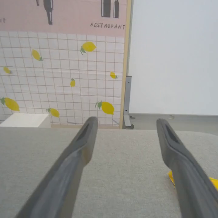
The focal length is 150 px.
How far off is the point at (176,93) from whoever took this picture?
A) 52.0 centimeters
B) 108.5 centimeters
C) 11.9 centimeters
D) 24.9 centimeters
B
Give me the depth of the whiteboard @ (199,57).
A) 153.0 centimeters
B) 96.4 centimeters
B
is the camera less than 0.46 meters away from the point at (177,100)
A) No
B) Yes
A
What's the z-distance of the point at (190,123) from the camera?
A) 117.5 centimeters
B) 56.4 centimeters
A
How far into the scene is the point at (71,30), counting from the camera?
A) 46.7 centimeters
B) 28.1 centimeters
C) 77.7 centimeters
C
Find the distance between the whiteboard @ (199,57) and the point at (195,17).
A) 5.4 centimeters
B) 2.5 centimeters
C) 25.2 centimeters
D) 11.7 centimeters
C
